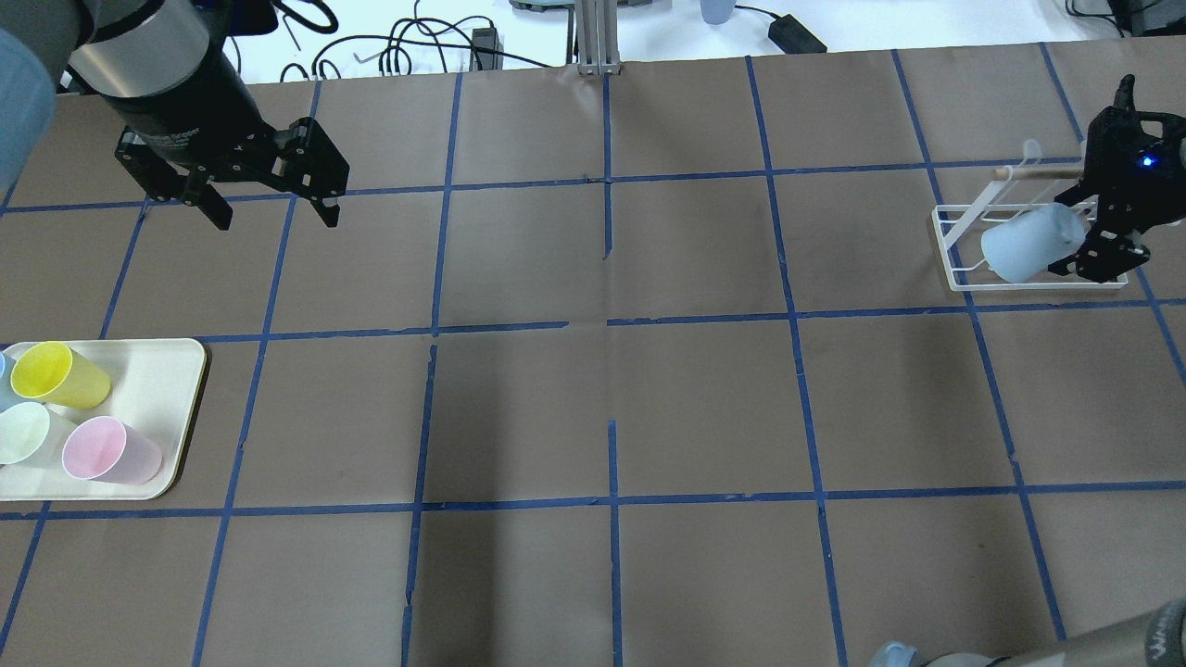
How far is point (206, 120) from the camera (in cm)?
40.8
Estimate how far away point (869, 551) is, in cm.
74.5
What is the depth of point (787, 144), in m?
0.990
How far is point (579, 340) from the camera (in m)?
0.874
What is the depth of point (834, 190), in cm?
95.0
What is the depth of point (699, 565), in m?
0.749
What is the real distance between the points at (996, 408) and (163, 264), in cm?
117.3
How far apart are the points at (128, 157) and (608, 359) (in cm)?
55.6
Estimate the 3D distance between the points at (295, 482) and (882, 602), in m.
0.713
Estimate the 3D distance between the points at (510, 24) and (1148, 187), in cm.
103.1
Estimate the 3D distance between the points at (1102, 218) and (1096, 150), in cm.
9.8
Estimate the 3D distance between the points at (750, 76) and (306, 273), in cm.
75.7
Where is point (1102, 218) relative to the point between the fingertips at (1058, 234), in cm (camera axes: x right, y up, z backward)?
-1.1, 0.5, 7.8
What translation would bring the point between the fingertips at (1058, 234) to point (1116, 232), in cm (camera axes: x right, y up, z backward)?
-0.5, -1.1, 8.8
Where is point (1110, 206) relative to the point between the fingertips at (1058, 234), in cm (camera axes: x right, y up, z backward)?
-1.1, 1.6, 8.8
